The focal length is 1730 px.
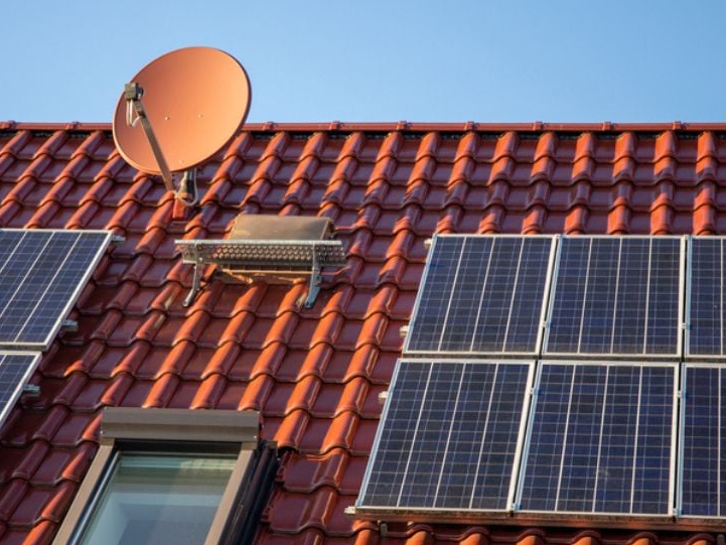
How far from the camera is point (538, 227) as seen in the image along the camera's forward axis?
50.3 ft

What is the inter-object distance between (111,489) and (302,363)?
2.18 meters

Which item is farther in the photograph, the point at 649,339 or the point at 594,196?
the point at 594,196

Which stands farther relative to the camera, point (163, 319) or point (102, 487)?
point (163, 319)

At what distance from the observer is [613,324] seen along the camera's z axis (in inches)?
516

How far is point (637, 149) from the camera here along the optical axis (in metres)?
16.8

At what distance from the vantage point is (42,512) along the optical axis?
12.5 meters

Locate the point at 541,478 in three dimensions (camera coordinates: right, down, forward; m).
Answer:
(1.20, 1.38, 11.71)

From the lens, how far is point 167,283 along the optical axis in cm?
1515

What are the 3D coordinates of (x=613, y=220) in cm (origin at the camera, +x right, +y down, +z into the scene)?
(221, -46, 1534)

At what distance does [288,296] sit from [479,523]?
146 inches

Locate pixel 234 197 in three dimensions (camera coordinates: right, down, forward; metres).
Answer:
(-1.25, -0.72, 16.76)

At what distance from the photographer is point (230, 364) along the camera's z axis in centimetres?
1390

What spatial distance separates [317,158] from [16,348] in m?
4.73

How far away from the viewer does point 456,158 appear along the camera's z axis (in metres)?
17.1

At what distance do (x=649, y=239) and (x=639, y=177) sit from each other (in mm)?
2057

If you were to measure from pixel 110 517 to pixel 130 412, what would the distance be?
928mm

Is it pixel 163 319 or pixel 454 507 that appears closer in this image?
pixel 454 507

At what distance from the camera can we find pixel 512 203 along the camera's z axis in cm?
1597

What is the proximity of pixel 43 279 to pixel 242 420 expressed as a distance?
3152 millimetres

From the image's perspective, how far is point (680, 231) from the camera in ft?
49.7
